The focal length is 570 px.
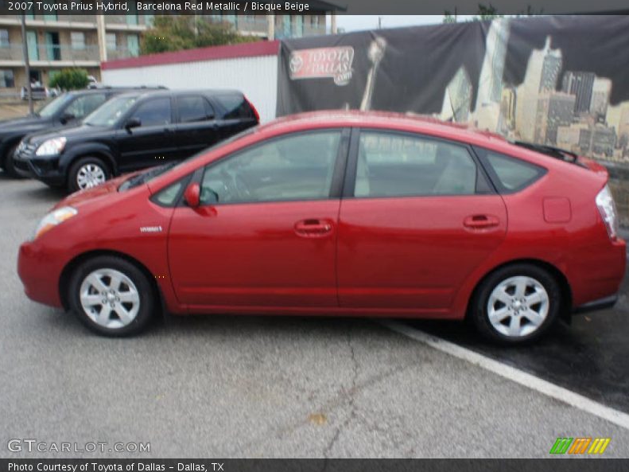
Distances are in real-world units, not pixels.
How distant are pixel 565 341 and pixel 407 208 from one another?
1.53 meters

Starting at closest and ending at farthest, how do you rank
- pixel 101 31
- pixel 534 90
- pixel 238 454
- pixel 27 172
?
pixel 238 454, pixel 534 90, pixel 27 172, pixel 101 31

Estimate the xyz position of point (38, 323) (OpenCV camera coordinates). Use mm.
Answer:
(-2060, 653, 4221)

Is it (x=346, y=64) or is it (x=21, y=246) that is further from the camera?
(x=346, y=64)

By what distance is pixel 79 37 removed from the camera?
152ft

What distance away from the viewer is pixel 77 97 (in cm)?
1147

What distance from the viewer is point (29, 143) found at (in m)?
8.83

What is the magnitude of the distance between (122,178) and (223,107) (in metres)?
5.59

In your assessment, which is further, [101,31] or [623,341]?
[101,31]

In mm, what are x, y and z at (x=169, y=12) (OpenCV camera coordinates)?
(-8964, -13837, 35035)

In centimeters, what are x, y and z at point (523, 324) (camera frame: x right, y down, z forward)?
(140, 59, 379)

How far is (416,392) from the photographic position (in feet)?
10.9

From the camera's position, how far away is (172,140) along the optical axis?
930 cm

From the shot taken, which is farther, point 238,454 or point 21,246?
point 21,246

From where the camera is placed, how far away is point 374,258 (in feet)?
12.0

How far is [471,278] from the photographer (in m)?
3.70

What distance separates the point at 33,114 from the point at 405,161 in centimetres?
1055

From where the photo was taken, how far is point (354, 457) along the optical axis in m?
2.76

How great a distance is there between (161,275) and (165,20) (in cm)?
3134

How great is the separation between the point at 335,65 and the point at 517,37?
12.3 feet

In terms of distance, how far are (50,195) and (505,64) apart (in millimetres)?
7224

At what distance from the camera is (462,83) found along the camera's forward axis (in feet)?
26.5

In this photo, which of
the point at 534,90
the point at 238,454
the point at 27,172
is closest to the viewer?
the point at 238,454
